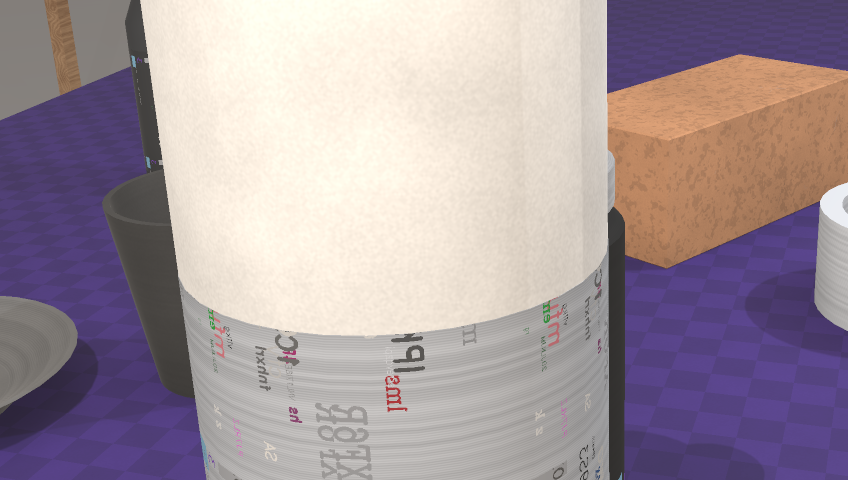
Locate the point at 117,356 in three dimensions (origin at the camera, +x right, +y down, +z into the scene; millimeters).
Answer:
(-142, 54, 571)

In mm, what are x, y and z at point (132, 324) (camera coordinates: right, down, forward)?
(-143, 42, 604)

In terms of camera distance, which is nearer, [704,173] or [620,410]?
[620,410]

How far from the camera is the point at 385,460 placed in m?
0.222

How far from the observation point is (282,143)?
0.204 m

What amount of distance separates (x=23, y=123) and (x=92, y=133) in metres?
0.079

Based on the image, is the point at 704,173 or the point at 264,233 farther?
the point at 704,173

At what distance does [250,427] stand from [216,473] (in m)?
0.023

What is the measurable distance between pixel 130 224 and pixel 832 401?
290mm

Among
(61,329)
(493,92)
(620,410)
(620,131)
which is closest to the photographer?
(493,92)

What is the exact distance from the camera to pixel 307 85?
199 millimetres

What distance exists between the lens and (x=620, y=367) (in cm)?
33.9

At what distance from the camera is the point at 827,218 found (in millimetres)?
554

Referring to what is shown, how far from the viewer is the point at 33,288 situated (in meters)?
0.656

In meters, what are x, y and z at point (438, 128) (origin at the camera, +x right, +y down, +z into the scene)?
(0.002, -0.018, 0.201)

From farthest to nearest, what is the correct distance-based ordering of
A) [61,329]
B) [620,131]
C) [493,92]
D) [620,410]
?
[620,131] > [61,329] > [620,410] > [493,92]

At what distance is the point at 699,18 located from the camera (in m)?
1.221

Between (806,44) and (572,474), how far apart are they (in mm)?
928

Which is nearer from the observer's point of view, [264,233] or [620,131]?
[264,233]

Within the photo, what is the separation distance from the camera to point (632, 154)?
0.626m

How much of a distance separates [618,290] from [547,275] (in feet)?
0.366

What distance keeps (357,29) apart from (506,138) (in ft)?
0.105

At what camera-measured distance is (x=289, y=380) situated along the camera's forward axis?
0.221 metres
